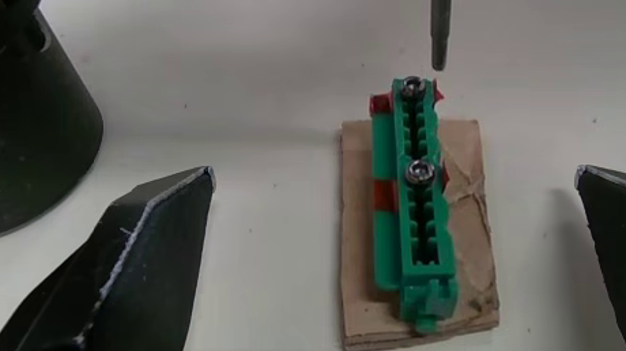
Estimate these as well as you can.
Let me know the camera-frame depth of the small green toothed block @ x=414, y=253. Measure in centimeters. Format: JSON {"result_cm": 8.9}
